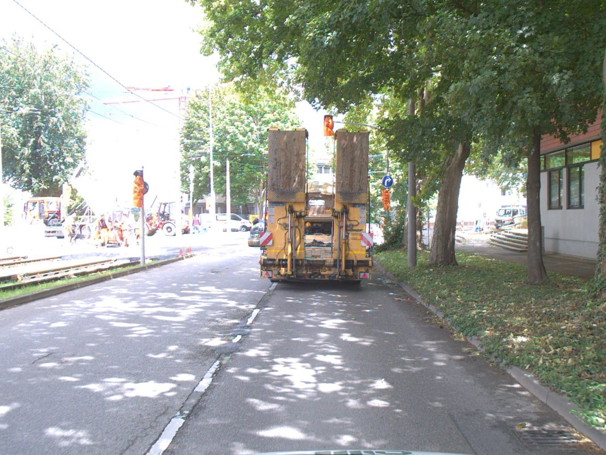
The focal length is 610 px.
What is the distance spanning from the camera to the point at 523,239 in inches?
1174

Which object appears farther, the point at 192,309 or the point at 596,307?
the point at 192,309

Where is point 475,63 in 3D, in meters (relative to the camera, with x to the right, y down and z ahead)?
(2.48, -2.24, 8.66)

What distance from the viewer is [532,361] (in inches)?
239

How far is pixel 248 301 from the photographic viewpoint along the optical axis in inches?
469

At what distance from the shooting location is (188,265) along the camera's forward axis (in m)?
21.3

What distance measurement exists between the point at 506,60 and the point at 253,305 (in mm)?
6020

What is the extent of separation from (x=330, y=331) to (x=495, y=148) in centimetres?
397

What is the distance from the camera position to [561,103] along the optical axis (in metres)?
8.15

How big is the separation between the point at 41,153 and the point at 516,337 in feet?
203

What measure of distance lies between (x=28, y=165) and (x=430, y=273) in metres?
54.6

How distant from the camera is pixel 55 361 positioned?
6686mm

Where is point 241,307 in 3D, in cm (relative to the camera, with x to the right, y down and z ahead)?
(-111, 137, 1102)

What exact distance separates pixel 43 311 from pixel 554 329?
8032 mm

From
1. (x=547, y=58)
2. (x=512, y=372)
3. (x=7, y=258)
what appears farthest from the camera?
(x=7, y=258)

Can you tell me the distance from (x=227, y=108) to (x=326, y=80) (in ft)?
157

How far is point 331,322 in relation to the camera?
380 inches

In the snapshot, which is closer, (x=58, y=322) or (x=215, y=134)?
(x=58, y=322)

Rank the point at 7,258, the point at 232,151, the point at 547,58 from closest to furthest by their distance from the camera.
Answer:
1. the point at 547,58
2. the point at 7,258
3. the point at 232,151

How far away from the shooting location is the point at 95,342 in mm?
7784

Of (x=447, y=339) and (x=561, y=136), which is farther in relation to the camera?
(x=561, y=136)

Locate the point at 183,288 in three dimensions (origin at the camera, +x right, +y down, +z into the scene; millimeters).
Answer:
(-2727, 1329, 14096)

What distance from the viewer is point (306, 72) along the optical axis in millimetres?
10796
